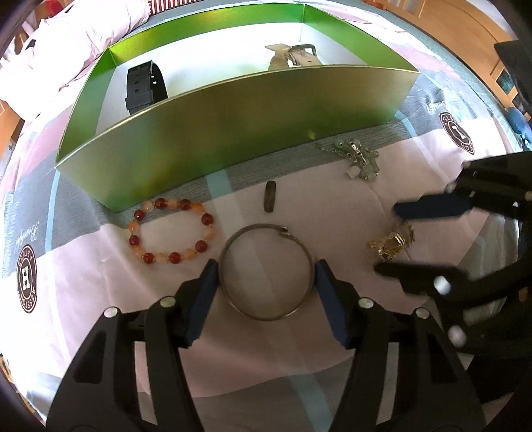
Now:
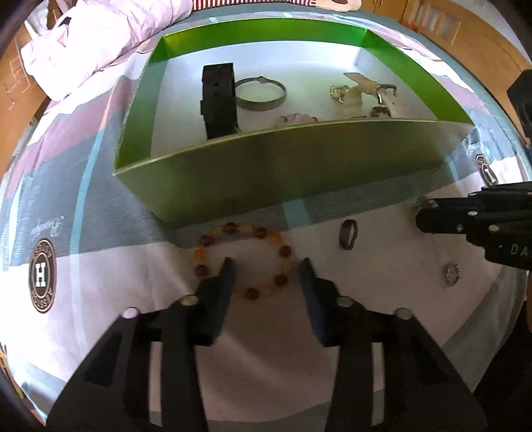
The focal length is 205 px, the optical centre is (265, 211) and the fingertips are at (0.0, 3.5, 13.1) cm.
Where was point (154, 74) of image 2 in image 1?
[99, 81]
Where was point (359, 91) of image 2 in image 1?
[281, 59]
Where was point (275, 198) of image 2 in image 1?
[199, 171]
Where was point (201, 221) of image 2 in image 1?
[138, 202]
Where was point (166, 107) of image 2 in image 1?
[113, 108]
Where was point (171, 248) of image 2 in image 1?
[114, 229]
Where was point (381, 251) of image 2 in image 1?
[311, 212]
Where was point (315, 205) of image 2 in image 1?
[237, 173]
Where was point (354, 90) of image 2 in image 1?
[275, 59]
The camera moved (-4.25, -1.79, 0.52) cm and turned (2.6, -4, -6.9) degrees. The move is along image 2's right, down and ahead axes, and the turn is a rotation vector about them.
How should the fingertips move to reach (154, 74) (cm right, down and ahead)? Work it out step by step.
In image 1: (99, 81)
Lens distortion: too large to triangulate
Estimated depth ≈ 12.5 cm
Right of the camera ≈ -9.4 cm
Down from the camera ≈ -11.6 cm
From the fingertips = (right, down, depth) - fingertips = (-9.4, -11.6, 12.5) - (0.0, 3.5, 13.1) = (-9.4, -15.1, -0.6) cm
Between the fingers? no
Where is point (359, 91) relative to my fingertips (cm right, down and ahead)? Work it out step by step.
In image 1: (281, 59)
Lens distortion: too large to triangulate
Estimated depth ≈ 13.5 cm
Right of the camera ≈ 7.8 cm
Down from the camera ≈ -10.0 cm
From the fingertips = (right, down, depth) - fingertips = (7.8, -10.0, 13.5) - (0.0, 3.5, 13.1) = (7.8, -13.5, 0.4) cm
Between the fingers? no
